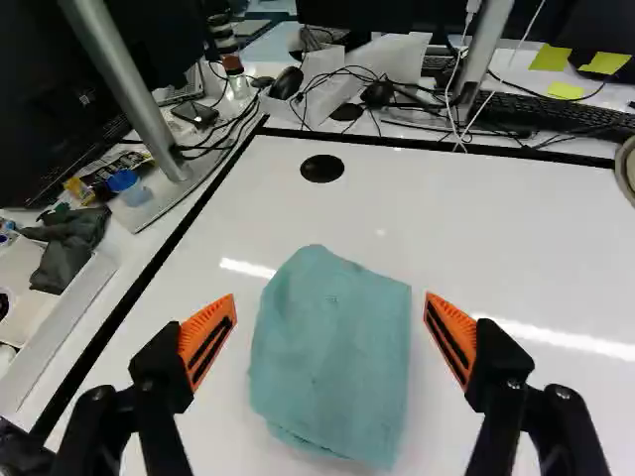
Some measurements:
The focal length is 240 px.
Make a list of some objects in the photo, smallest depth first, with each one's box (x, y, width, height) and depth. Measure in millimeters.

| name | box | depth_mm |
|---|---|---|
| teal cloth | [249, 245, 162, 224] | 237 |
| silver monitor stand | [59, 0, 167, 233] | 271 |
| silver monitor stand | [452, 0, 63, 109] | 364 |
| dark gray cloth | [19, 207, 92, 88] | 420 |
| yellow sticky note | [529, 44, 43, 27] | 477 |
| black keyboard | [468, 90, 167, 53] | 485 |
| black computer mouse | [268, 66, 36, 34] | 557 |
| white cardboard box | [260, 32, 172, 97] | 568 |
| black computer mouse | [360, 81, 34, 27] | 576 |
| yellow sticky note | [548, 81, 36, 18] | 598 |
| black smartphone | [171, 101, 48, 28] | 666 |
| black keyboard | [421, 56, 34, 21] | 669 |
| black computer mouse | [251, 76, 24, 13] | 800 |

